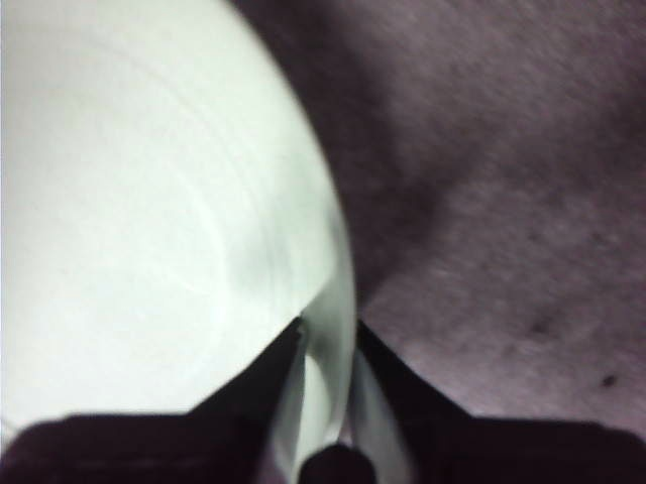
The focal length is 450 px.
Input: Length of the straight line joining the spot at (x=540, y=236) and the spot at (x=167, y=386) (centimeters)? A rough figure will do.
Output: 12 centimeters
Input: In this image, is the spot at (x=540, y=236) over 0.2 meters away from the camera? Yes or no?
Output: No
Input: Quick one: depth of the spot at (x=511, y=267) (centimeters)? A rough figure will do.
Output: 12 centimeters
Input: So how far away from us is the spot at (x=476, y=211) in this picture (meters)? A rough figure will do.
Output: 0.12 meters
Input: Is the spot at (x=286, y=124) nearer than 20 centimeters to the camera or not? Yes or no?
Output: Yes
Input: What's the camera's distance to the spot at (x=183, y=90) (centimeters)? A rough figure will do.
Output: 12 centimeters
